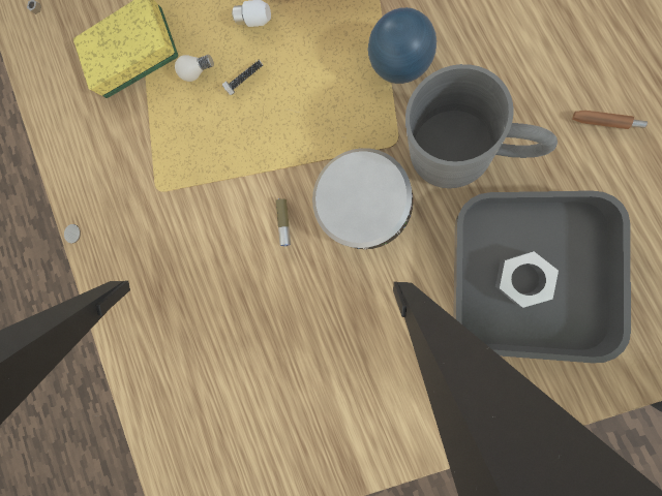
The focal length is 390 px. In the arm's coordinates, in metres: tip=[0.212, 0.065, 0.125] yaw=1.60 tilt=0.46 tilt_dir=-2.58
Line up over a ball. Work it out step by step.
Ball: pixel (401, 45)
Spot straight below the gripper: (354, 275)
Error right in the image ≈ 0.047 m
Error up in the image ≈ 0.180 m
Image right, in the arm's axes = (cos(yaw), sin(yaw)) = (cos(1.60), sin(1.60)) = (-0.029, 1.000)
Image up, in the arm's axes = (-sin(yaw), cos(yaw)) = (-1.000, -0.029)
Move = error right · image right + error up · image up = 0.047 · (-0.029, 1.000) + 0.180 · (-1.000, -0.029) = (-0.181, 0.042) m
Goal = tip + move = (0.212, 0.065) + (-0.181, 0.042) = (0.031, 0.107) m
Length of the move = √((-0.181)² + 0.042²) = 0.186 m
Lined up before moving (within 0.02 m)? 0.186 ≥ 0.02, so no
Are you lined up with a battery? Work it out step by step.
Battery: pixel (282, 222)
Spot straight below the gripper: (354, 275)
Error right in the image ≈ -0.067 m
Error up in the image ≈ 0.050 m
Image right, in the arm's axes = (cos(yaw), sin(yaw)) = (cos(1.60), sin(1.60)) = (-0.029, 1.000)
Image up, in the arm's axes = (-sin(yaw), cos(yaw)) = (-1.000, -0.029)
Move = error right · image right + error up · image up = -0.067 · (-0.029, 1.000) + 0.050 · (-1.000, -0.029) = (-0.048, -0.068) m
Goal = tip + move = (0.212, 0.065) + (-0.048, -0.068) = (0.164, -0.003) m
Length of the move = √((-0.048)² + (-0.068)²) = 0.083 m
Lined up (within 0.02 m)? 0.083 ≥ 0.02, so no
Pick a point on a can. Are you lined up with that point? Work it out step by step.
Can: pixel (363, 198)
Spot straight below the gripper: (354, 275)
Error right in the image ≈ 0.014 m
Error up in the image ≈ 0.065 m
Image right, in the arm's axes = (cos(yaw), sin(yaw)) = (cos(1.60), sin(1.60)) = (-0.029, 1.000)
Image up, in the arm's axes = (-sin(yaw), cos(yaw)) = (-1.000, -0.029)
Move = error right · image right + error up · image up = 0.014 · (-0.029, 1.000) + 0.065 · (-1.000, -0.029) = (-0.065, 0.012) m
Goal = tip + move = (0.212, 0.065) + (-0.065, 0.012) = (0.147, 0.077) m
Length of the move = √((-0.065)² + 0.012²) = 0.066 m
Lined up (within 0.02 m)? 0.066 ≥ 0.02, so no
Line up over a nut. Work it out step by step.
Nut: pixel (542, 285)
Spot straight below the gripper: (354, 275)
Error right in the image ≈ 0.153 m
Error up in the image ≈ -0.006 m
Image right, in the arm's axes = (cos(yaw), sin(yaw)) = (cos(1.60), sin(1.60)) = (-0.029, 1.000)
Image up, in the arm's axes = (-sin(yaw), cos(yaw)) = (-1.000, -0.029)
Move = error right · image right + error up · image up = 0.153 · (-0.029, 1.000) + (-0.006) · (-1.000, -0.029) = (0.002, 0.153) m
Goal = tip + move = (0.212, 0.065) + (0.002, 0.153) = (0.214, 0.218) m
Length of the move = √(0.002² + 0.153²) = 0.153 m
Lined up before moving (within 0.02 m)? 0.153 ≥ 0.02, so no
